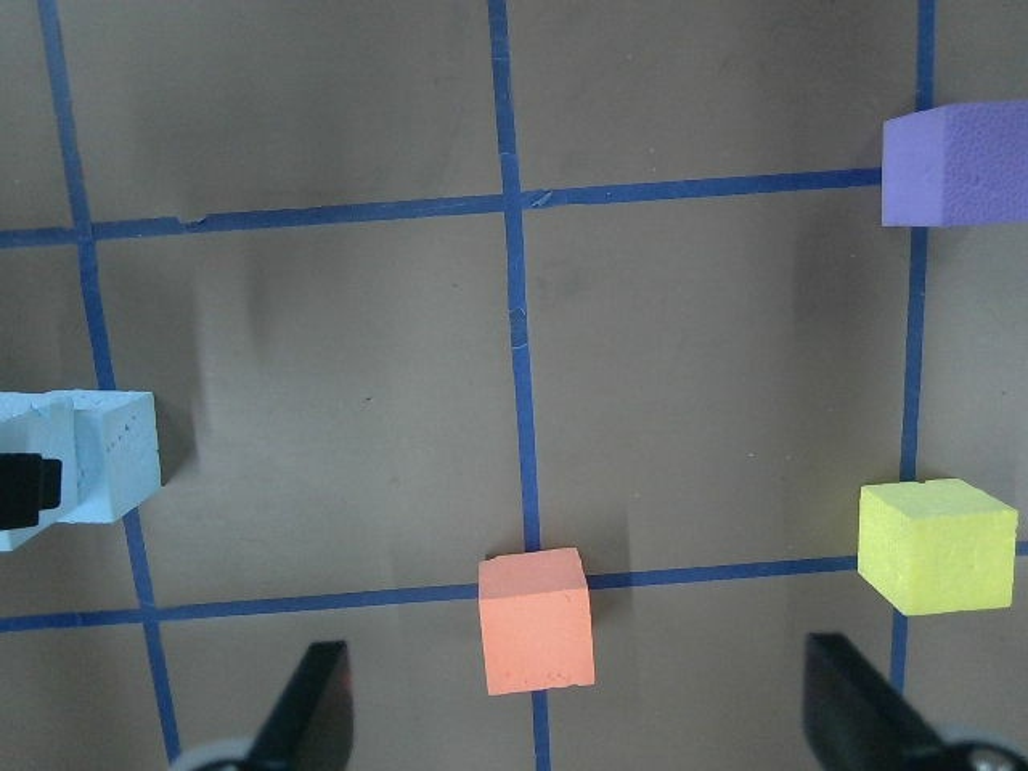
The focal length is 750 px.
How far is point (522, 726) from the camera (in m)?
0.49
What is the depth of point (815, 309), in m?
0.44
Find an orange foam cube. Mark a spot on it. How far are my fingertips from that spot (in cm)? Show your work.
Where the fingertips would meet: pixel (572, 654), depth ~ 16.0 cm
Orange foam cube: pixel (534, 595), depth ~ 40.9 cm
Forward = object depth - fingertip depth = 40.9 - 16.0 = 24.9 cm
Right of the fingertips ~ -0.3 cm
Down from the fingertips ~ 5.7 cm
Straight-line distance = sqrt(forward**2 + right**2 + down**2) = sqrt(24.9**2 + (-0.3)**2 + 5.7**2) = 25.5 cm
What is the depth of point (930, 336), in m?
0.45
